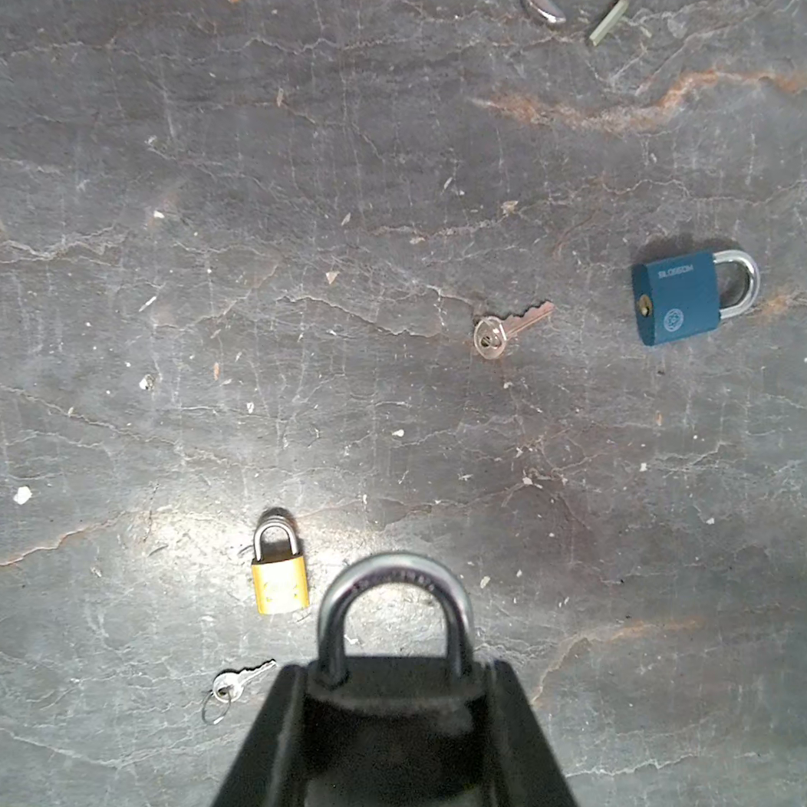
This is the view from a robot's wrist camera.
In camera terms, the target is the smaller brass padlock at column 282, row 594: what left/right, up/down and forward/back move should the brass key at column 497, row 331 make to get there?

10.3 centimetres left, then 11.7 centimetres down, then 0.1 centimetres back.

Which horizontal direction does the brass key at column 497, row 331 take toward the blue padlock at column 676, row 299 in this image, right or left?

Right.

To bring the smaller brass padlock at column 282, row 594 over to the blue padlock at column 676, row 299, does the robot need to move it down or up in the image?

Up.

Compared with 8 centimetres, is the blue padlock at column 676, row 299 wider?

No.

